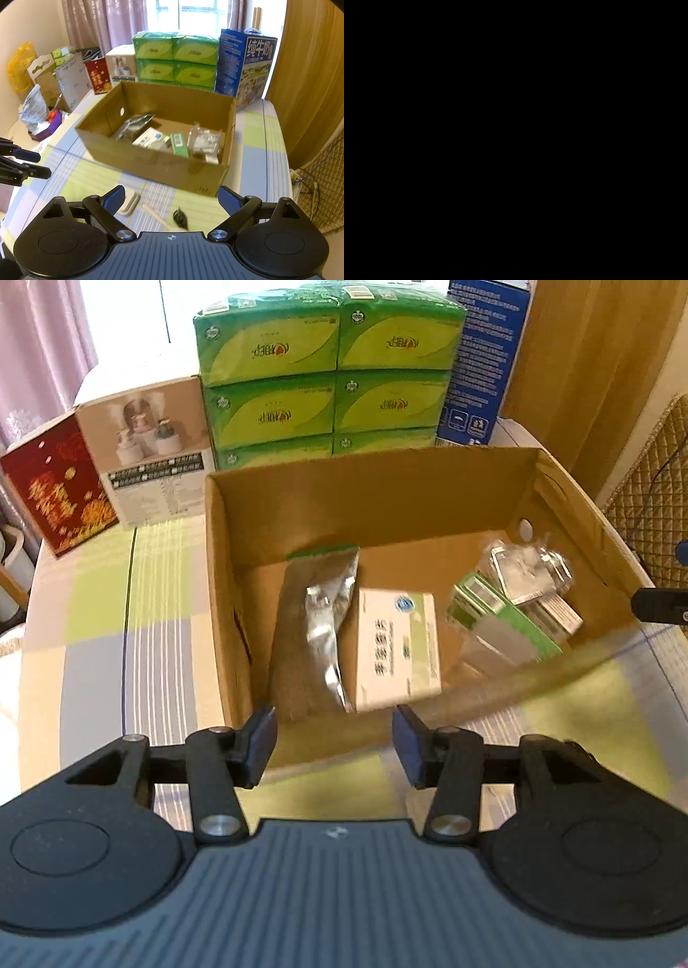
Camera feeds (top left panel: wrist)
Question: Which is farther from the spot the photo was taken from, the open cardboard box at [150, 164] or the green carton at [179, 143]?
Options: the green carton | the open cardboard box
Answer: the green carton

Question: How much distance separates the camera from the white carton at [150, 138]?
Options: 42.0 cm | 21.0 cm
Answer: 42.0 cm

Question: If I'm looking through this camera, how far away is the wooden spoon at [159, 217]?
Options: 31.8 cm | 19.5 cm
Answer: 31.8 cm

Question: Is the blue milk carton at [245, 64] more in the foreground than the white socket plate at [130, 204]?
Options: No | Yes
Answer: No

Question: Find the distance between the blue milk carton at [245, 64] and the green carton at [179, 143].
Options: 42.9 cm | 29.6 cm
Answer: 29.6 cm

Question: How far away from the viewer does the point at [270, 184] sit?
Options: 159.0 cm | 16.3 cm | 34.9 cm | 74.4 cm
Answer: 34.9 cm

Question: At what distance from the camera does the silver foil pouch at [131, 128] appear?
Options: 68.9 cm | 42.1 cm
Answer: 42.1 cm

